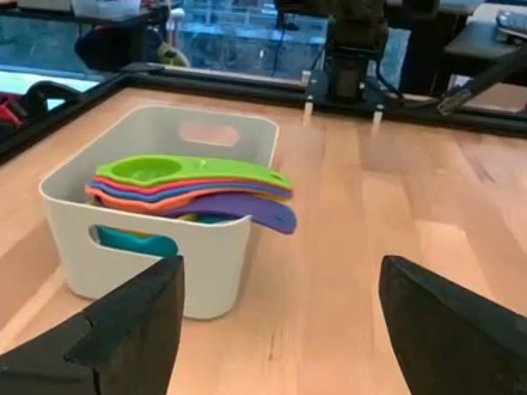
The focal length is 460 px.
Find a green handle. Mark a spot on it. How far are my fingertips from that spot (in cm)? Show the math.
Where the fingertips would meet: at (281, 272), depth ≈ 11.0 cm
Green handle: at (145, 172), depth ≈ 30.7 cm
Forward = object depth − fingertip depth = 30.7 − 11.0 = 19.7 cm
Right of the fingertips ≈ -7.3 cm
Down from the fingertips ≈ -3.3 cm
Straight-line distance = √(forward² + right² + down²) = √(19.7² + (-7.3)² + (-3.3)²) = 21.3 cm
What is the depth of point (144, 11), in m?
2.139
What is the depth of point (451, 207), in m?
0.476
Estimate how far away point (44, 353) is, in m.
0.061
